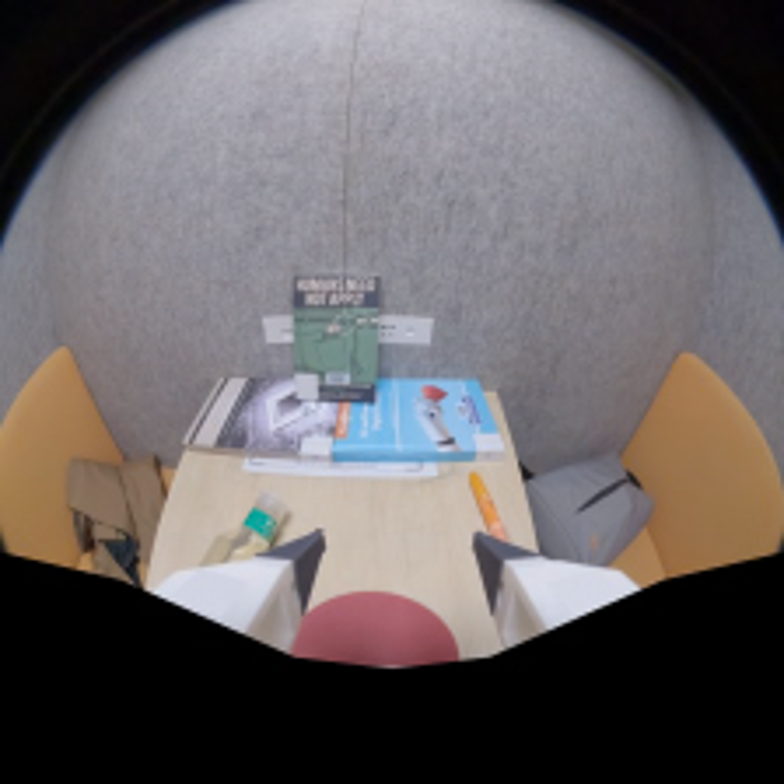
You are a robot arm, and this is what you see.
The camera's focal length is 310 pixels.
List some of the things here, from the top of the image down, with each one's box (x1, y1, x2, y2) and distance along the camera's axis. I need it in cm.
- green book: [294, 273, 382, 402]; 46.3 cm
- blue book: [332, 378, 504, 462]; 48.8 cm
- black and white book: [182, 378, 340, 458]; 47.9 cm
- red round object: [420, 385, 448, 402]; 54.2 cm
- gray bag: [525, 455, 654, 567]; 48.3 cm
- orange marker: [469, 472, 508, 542]; 37.2 cm
- glue bottle: [203, 494, 287, 567]; 29.1 cm
- red round object: [290, 592, 458, 668]; 24.5 cm

